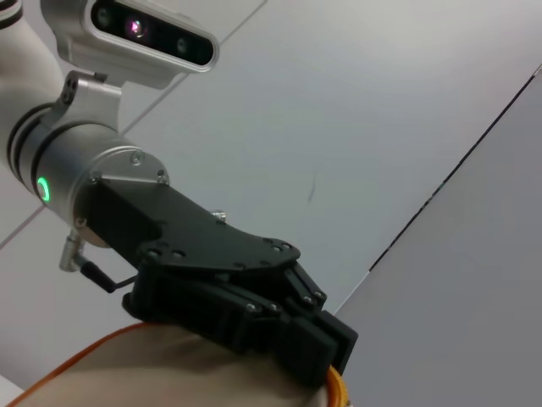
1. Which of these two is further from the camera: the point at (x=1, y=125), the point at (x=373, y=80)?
point at (x=373, y=80)
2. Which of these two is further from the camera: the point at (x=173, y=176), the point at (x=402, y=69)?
point at (x=402, y=69)
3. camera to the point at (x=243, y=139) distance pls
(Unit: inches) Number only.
27.3
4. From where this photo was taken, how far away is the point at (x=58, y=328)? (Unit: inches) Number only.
24.5
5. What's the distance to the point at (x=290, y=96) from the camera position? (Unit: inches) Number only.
28.2
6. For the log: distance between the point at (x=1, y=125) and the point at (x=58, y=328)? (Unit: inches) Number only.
16.2
